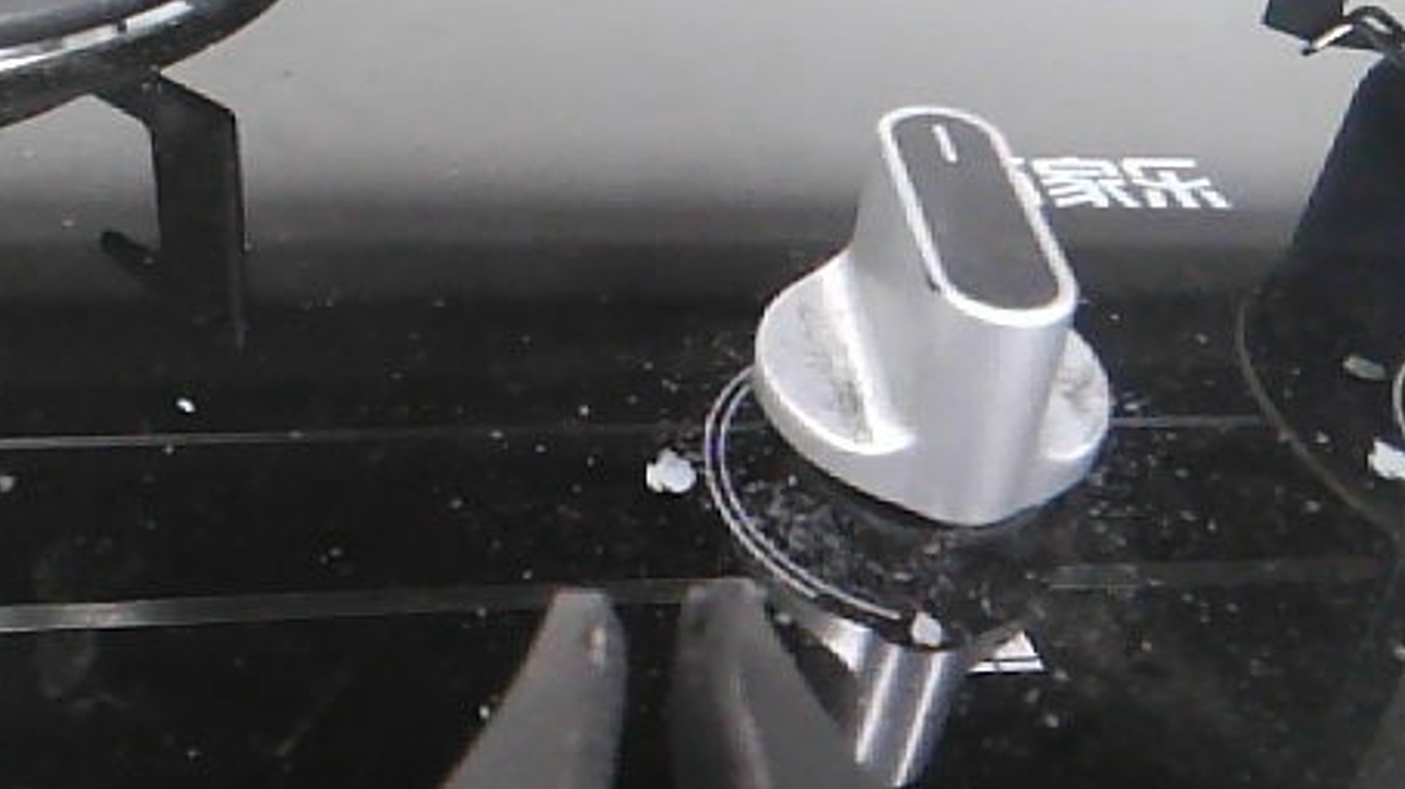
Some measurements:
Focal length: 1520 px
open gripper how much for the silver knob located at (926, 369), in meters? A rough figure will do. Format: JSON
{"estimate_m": 0.04}
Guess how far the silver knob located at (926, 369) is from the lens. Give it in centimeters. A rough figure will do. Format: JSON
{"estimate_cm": 16}
